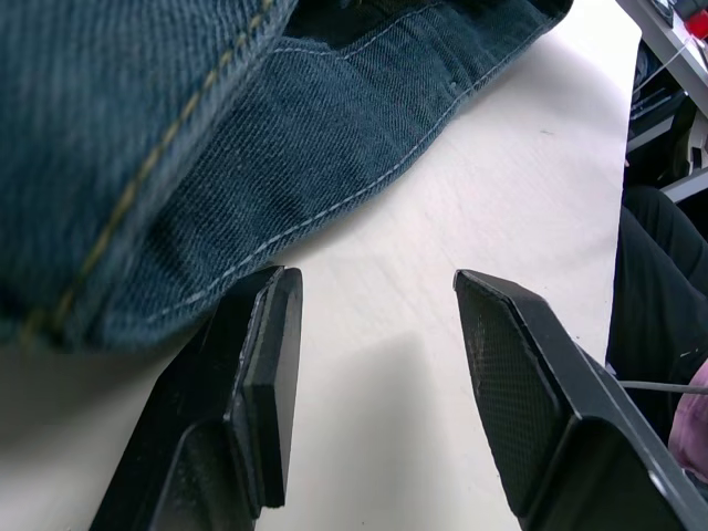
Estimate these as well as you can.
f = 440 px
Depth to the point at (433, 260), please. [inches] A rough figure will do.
5 inches
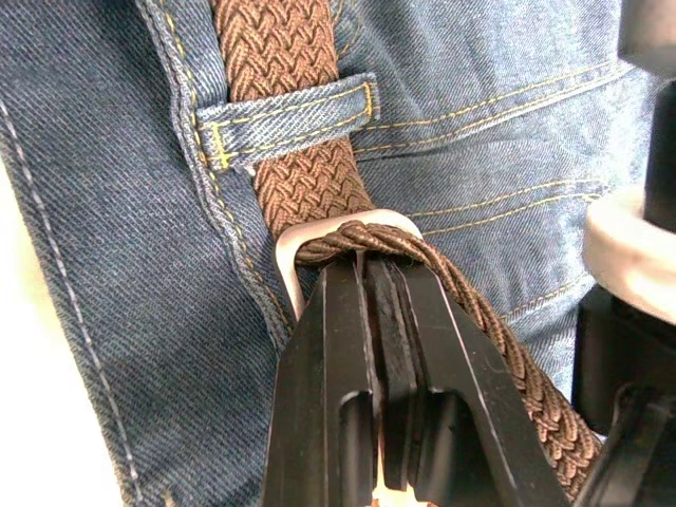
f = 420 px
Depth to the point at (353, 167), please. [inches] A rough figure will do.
4 inches
